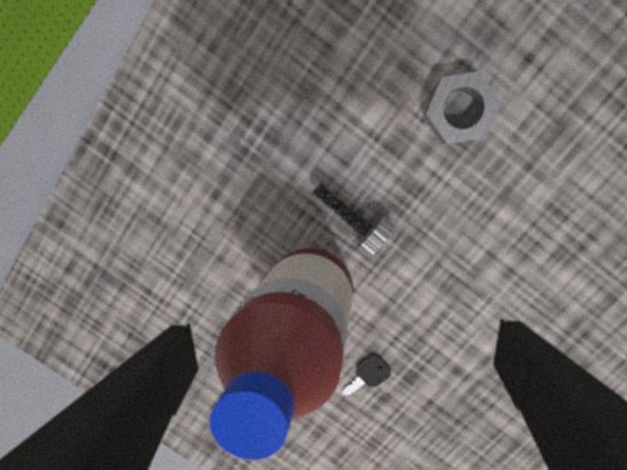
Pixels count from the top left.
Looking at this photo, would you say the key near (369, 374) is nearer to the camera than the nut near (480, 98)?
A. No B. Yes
A. No
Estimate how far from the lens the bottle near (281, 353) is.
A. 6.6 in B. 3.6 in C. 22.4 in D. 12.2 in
A. 6.6 in
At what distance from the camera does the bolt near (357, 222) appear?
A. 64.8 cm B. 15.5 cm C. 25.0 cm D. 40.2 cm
C. 25.0 cm
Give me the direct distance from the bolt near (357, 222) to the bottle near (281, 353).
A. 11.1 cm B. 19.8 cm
A. 11.1 cm
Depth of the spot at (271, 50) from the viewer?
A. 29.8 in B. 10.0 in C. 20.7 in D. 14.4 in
B. 10.0 in
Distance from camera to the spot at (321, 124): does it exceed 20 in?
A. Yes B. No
B. No
